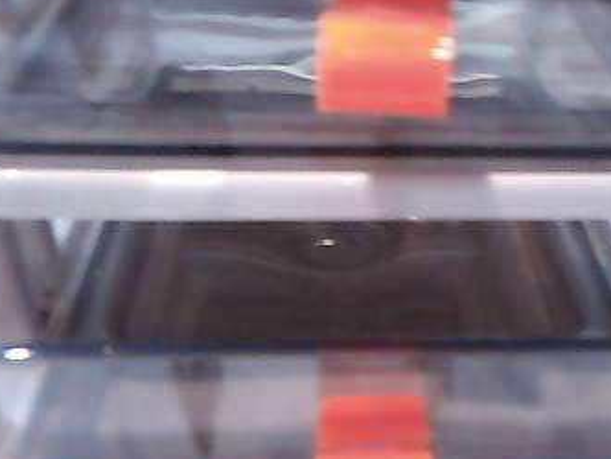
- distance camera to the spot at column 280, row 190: 11 centimetres
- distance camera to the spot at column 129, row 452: 12 centimetres
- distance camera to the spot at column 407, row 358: 11 centimetres
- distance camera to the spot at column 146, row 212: 11 centimetres
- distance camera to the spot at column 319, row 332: 17 centimetres
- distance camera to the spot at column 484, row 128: 11 centimetres
